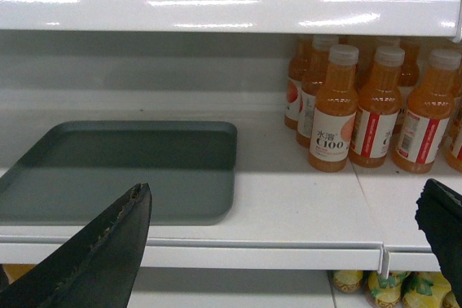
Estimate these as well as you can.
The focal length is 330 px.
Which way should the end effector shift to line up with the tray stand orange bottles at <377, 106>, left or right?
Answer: right
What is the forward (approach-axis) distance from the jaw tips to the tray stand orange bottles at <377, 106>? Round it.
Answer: about 36 centimetres
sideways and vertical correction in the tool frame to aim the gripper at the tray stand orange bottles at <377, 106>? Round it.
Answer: right 17 centimetres and down 16 centimetres
